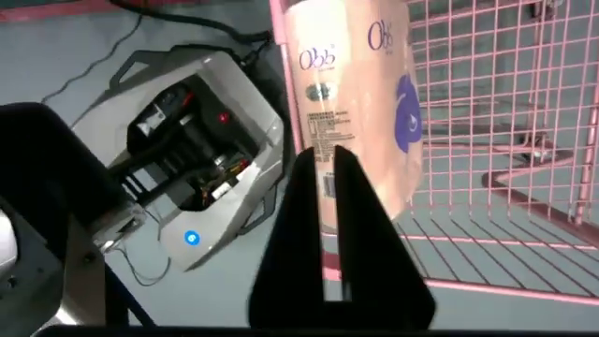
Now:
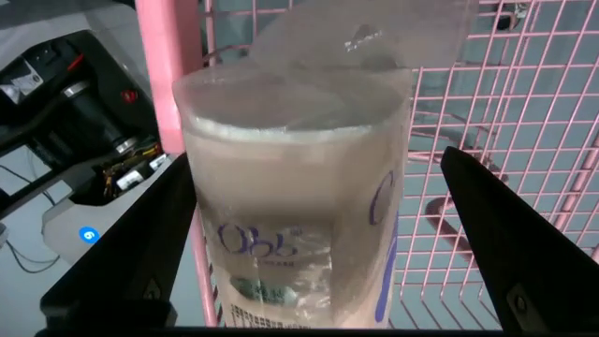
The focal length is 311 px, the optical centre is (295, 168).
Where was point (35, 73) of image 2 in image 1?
[160, 112]
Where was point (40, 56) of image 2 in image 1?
[165, 99]
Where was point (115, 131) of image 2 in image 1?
[211, 150]
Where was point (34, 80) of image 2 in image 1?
[159, 117]
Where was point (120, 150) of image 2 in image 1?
[216, 162]
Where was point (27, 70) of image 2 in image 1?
[156, 110]
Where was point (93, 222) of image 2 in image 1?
[195, 226]
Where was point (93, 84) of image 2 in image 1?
[197, 115]
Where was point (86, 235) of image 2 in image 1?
[190, 238]
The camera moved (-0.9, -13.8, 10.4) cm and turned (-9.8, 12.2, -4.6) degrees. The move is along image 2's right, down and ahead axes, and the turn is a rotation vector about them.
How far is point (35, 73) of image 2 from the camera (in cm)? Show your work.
Same point in image 1: (160, 112)
Lens distortion: small
Corrected for the turn = (160, 112) rotated by (9.8, -12.2, 4.6) degrees = (70, 27)
Parallax in y = 27 − 73 = -46 px
Pixels from centre = 27 − 168 = -141 px
Depth = (focal length × move down − pixels from centre × move ahead) ÷ parallax = (311 × (-13.8) − (-141) × 10.4) ÷ (-46) = (-4291.8 − (-1466.4)) ÷ (-46) = -2825.4 ÷ (-46) = 61.4 cm
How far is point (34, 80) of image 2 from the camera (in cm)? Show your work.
Same point in image 1: (159, 117)
Lens distortion: small
Corrected for the turn = (159, 117) rotated by (9.8, -12.2, 4.6) degrees = (68, 33)
Parallax in y = 33 − 80 = -47 px
Pixels from centre = 33 − 168 = -135 px
Depth = (focal length × move down − pixels from centre × move ahead) ÷ parallax = (311 × (-13.8) − (-135) × 10.4) ÷ (-47) = (-4291.8 − (-1404)) ÷ (-47) = -2887.8 ÷ (-47) = 61.4 cm
